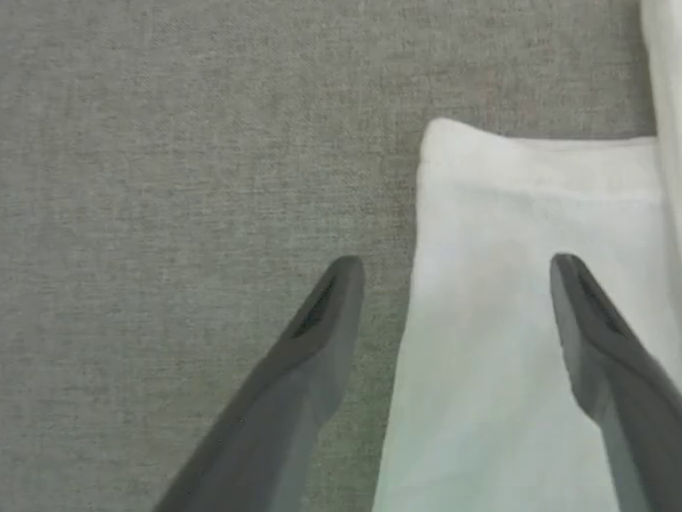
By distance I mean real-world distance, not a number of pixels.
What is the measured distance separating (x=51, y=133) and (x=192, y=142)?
49 millimetres

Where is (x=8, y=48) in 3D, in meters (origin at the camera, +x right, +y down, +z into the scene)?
(-0.108, -0.068, 0.177)

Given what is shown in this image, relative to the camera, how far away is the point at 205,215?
0.503ft

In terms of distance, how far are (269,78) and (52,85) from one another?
0.073 metres

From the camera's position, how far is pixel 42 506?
162mm

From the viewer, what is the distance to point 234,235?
14.9cm

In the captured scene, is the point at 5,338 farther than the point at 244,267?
Yes

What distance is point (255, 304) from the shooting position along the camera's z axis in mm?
144

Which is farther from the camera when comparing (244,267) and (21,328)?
(21,328)

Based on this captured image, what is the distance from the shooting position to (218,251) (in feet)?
0.493

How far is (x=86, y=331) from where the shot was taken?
16.1 cm

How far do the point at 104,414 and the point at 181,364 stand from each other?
0.090 feet

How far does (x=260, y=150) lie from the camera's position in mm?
150

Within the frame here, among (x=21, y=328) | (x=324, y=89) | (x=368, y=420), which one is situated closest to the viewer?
(x=368, y=420)

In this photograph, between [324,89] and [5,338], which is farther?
[5,338]

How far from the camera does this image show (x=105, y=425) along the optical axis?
0.156 m

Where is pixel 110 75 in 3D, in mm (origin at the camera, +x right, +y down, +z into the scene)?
(-72, -57, 167)

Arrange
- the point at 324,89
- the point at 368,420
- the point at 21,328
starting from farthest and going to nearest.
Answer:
1. the point at 21,328
2. the point at 324,89
3. the point at 368,420

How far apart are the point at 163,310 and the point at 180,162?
0.144 feet

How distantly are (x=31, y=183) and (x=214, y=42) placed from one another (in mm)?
73

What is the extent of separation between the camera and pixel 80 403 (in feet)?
0.521

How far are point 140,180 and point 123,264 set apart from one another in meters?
0.026

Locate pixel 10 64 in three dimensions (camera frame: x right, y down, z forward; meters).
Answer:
(-0.107, -0.063, 0.177)
